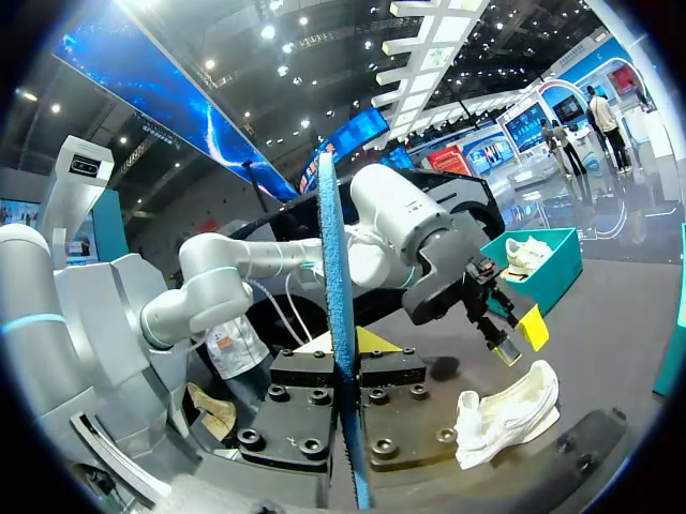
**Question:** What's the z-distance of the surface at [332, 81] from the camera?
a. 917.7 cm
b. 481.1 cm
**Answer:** b

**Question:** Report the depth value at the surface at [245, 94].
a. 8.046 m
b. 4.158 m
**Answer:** b

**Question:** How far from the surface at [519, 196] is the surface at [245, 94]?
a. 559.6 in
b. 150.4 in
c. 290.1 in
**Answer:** c

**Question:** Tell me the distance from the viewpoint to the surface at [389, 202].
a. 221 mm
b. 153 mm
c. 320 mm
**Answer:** c

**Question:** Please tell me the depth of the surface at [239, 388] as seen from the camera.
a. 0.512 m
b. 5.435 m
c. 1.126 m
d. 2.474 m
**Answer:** c

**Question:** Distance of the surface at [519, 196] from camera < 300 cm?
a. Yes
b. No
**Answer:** b

